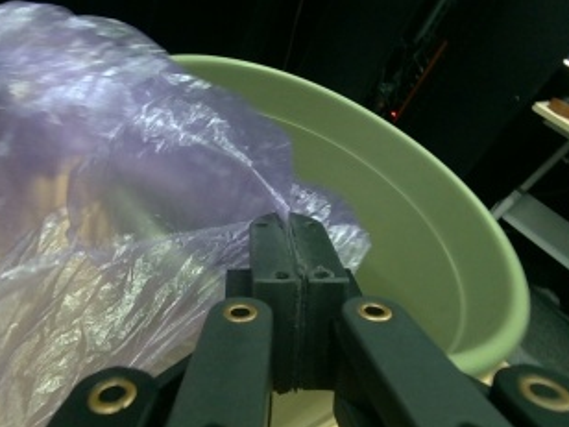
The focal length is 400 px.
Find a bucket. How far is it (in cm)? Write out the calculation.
Pixel: (440, 265)
Endpoints: (235, 60), (518, 342)
Span in the image = sqrt((518 - 235)^2 + (342 - 60)^2) = 400 px
Real span: about 21.4 cm
Distance = focal length * real span / span in the image = 400 * 21.4 / 400 = 21.4 cm
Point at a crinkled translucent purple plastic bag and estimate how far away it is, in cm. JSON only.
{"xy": [71, 176], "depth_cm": 15.3}
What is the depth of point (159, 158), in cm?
16.1
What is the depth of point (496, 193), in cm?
176.8
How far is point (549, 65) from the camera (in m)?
1.36
